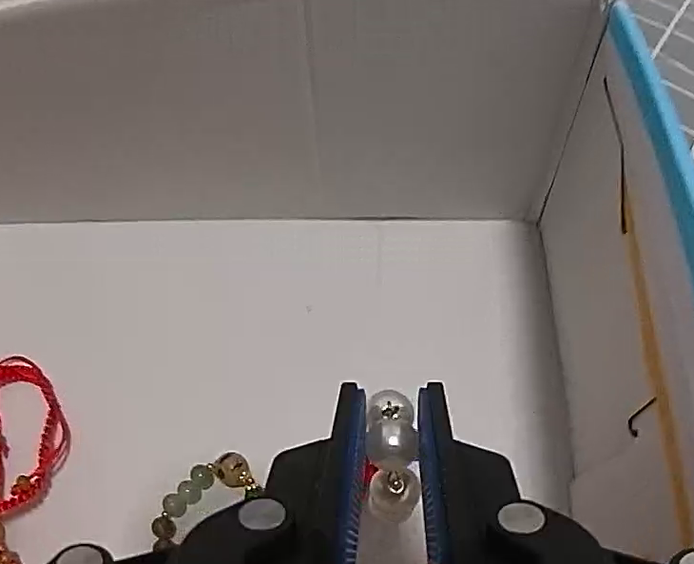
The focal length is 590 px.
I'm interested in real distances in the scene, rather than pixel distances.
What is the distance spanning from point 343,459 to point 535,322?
150 mm

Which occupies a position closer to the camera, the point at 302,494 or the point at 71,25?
the point at 302,494

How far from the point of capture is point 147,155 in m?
0.218

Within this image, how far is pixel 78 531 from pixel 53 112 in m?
0.156

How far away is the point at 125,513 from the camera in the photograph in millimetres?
193

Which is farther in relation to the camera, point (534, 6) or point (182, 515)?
point (182, 515)

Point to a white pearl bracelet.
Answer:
(394, 450)

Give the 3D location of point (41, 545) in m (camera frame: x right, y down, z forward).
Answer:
(-0.119, 0.101, 0.187)

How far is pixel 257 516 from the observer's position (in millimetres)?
77

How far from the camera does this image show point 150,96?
0.191 metres

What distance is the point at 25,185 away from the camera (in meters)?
0.234

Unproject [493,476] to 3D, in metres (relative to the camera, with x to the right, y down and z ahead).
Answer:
(0.023, 0.031, 0.089)

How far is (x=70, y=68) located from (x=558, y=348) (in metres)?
0.208

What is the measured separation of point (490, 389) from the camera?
210 millimetres

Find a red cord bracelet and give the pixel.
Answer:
(2,431)

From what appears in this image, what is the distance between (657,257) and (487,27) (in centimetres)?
8.6

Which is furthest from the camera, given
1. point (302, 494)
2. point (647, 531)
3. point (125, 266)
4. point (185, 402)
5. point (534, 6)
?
point (125, 266)

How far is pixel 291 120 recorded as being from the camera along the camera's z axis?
7.92 inches

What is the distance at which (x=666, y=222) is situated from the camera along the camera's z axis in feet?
0.391
